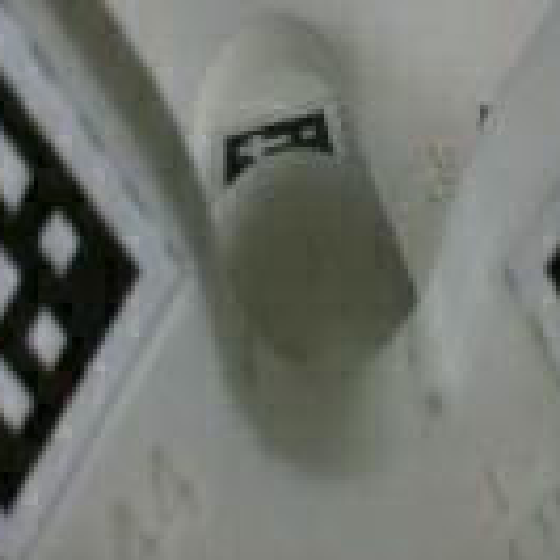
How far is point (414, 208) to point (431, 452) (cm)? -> 11.4 cm
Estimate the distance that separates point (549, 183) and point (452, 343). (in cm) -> 1.2 cm
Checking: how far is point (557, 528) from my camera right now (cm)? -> 6.7 cm
